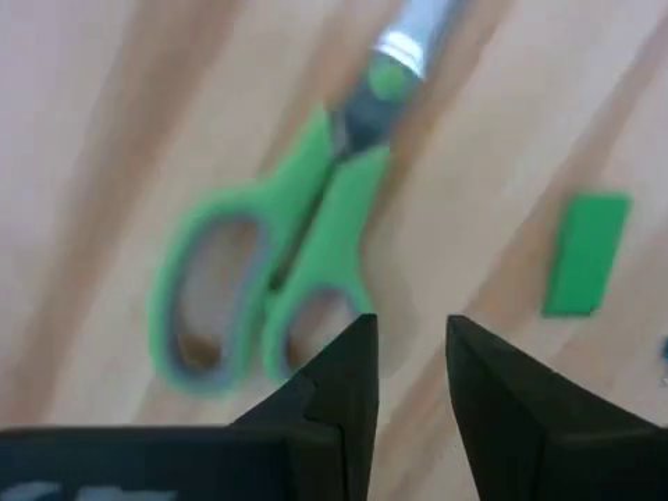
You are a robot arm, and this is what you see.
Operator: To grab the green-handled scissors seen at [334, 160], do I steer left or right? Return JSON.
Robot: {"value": "left"}
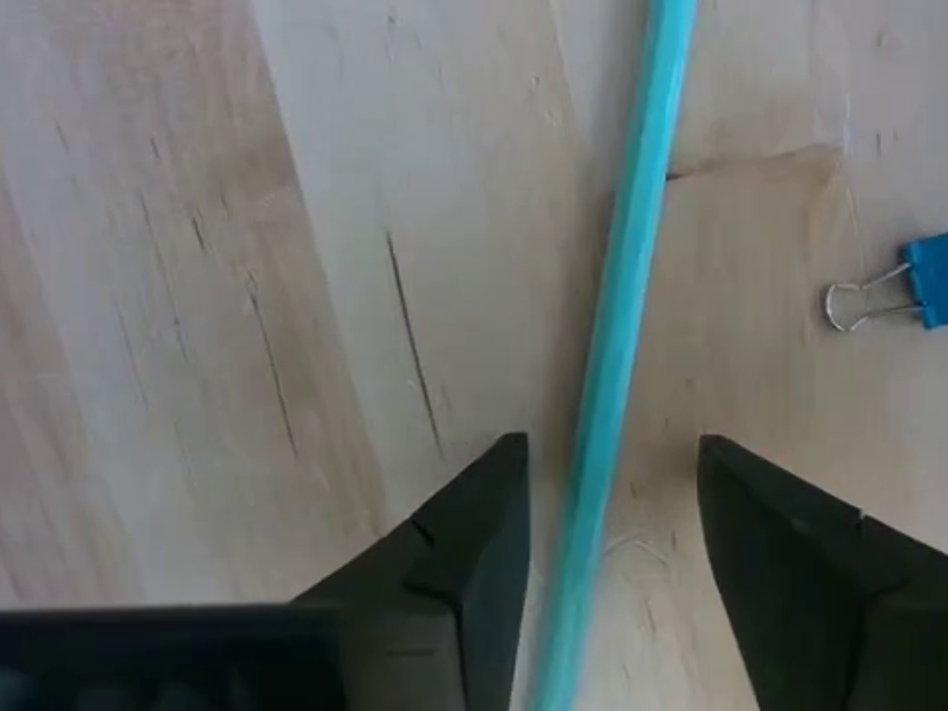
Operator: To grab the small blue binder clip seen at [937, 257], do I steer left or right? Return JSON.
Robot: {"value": "right"}
